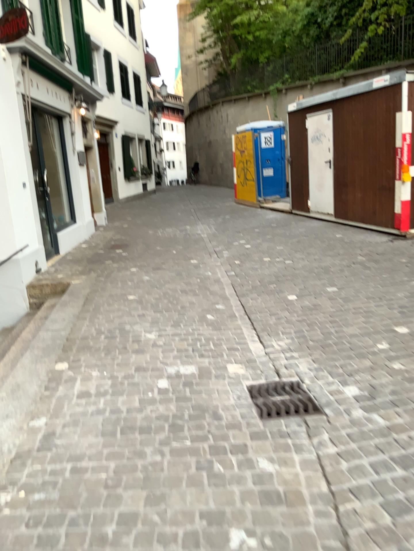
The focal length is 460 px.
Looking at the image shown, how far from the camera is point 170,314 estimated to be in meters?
4.46

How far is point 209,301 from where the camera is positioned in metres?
4.84

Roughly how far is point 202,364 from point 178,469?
1245 mm

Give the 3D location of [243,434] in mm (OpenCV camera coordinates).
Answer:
(193, 868, 2467)

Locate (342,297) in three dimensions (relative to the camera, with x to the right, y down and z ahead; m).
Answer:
(1.38, 0.24, 4.70)

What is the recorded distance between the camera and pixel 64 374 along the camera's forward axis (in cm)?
320

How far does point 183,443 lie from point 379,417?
3.62ft

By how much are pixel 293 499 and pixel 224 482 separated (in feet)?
1.03

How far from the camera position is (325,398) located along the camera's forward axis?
2.83m

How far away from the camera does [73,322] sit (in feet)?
14.1

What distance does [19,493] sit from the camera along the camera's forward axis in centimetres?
204

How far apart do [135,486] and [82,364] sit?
1.47 m

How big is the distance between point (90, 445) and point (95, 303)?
2.62m

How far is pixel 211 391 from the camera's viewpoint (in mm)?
2963

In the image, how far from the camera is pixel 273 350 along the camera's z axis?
142 inches

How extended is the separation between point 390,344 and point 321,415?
1.20 meters

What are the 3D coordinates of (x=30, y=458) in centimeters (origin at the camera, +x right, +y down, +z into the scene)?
(-89, 92, 228)

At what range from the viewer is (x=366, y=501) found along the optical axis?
1.94 metres
